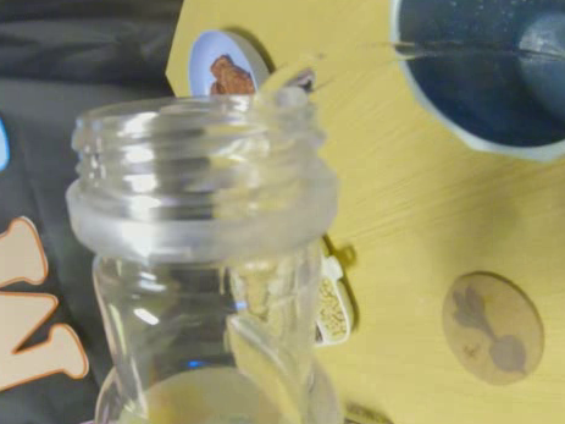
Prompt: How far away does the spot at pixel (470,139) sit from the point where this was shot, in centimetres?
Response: 10.3 centimetres.

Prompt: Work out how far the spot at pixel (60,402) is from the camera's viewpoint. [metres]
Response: I'd say 0.536 metres.

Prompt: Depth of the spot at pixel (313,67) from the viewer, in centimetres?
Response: Roughly 33.3 centimetres from the viewpoint.

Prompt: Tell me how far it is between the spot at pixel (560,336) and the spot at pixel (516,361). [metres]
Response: It's about 0.042 metres.

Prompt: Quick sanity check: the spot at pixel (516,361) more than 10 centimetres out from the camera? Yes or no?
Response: yes

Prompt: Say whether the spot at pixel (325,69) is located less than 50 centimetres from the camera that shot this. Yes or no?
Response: yes

